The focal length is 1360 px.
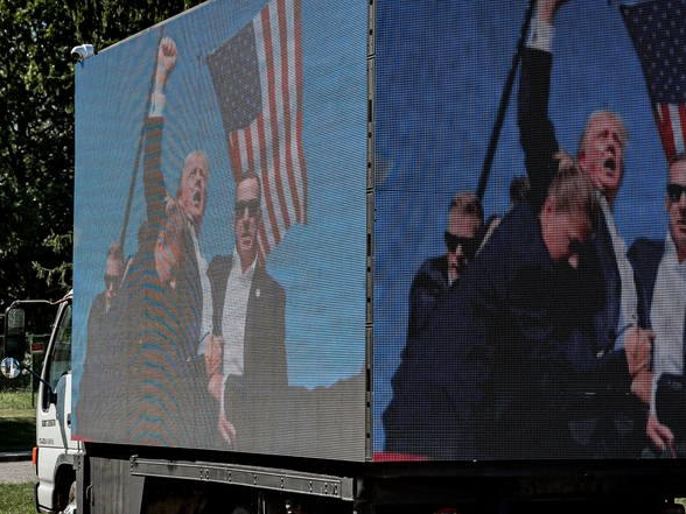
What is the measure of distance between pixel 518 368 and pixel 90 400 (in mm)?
4293

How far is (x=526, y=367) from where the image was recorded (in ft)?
22.9

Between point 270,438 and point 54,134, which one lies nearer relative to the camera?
point 270,438

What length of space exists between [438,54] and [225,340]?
7.45ft

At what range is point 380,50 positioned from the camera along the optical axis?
6.86m

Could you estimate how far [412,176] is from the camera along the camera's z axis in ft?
22.4

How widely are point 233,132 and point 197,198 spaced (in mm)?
606

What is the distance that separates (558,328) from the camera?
278 inches

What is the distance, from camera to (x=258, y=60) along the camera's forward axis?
799 centimetres

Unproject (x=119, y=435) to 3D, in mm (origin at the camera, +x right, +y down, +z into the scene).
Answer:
(-1553, 1242, 9556)

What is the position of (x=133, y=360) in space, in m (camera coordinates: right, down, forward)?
(-1.44, 0.71, 9.43)

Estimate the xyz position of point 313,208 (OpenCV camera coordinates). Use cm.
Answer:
(-16, -26, 727)

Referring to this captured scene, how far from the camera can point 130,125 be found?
9743mm

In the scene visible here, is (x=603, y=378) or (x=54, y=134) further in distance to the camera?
(x=54, y=134)

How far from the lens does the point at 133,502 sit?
931 cm

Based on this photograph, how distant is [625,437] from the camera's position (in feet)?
23.5

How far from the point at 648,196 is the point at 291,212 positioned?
6.39 feet

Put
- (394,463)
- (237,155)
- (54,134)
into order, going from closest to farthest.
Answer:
(394,463), (237,155), (54,134)

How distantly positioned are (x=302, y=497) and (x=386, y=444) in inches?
45.9

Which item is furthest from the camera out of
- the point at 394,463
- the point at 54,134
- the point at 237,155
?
the point at 54,134

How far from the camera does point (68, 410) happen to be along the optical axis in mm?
11237

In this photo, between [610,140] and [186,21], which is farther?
[186,21]

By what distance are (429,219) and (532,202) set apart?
0.59 m
